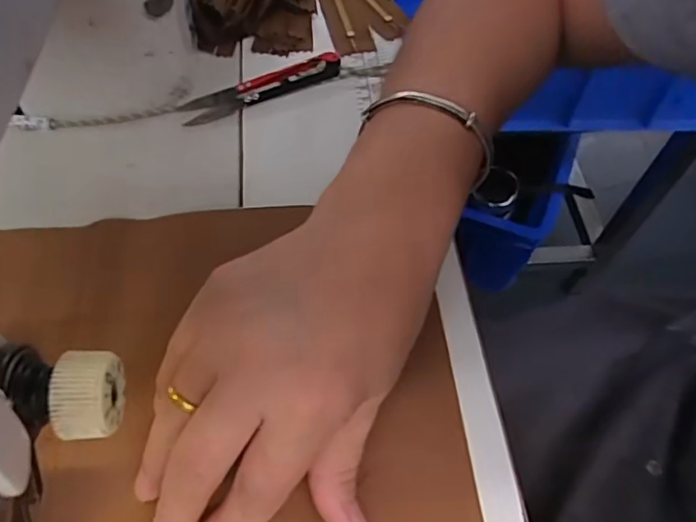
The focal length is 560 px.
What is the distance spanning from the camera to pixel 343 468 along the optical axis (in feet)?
0.72

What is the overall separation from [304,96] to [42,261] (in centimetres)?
18.7

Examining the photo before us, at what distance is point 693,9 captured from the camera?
25.9cm

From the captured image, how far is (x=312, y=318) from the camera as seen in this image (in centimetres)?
19.6

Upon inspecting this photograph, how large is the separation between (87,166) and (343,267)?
0.20 m

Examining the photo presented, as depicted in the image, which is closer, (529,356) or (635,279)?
(529,356)

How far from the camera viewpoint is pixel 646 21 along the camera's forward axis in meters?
0.28

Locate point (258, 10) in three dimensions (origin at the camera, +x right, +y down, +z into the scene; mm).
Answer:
(-62, -170, 375)

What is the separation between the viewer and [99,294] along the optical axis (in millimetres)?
270

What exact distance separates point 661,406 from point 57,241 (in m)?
0.38

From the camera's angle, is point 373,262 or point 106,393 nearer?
point 106,393

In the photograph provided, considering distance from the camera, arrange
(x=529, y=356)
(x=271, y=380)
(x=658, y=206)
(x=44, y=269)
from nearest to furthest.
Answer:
1. (x=271, y=380)
2. (x=44, y=269)
3. (x=529, y=356)
4. (x=658, y=206)

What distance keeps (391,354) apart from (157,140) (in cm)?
21.4

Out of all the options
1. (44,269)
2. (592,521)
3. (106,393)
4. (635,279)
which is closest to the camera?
(106,393)

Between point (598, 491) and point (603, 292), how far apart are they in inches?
30.43

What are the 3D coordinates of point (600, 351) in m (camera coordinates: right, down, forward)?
(0.187, 0.068, 0.460)

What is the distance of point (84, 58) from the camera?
0.986 feet

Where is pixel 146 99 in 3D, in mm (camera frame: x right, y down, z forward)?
(-127, -101, 337)

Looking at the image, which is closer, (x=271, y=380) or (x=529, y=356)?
(x=271, y=380)

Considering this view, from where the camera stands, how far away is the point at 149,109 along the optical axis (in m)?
0.34

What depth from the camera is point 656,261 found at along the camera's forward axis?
104.5 cm

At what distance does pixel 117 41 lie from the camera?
11.70 inches

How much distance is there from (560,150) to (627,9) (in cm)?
62.8
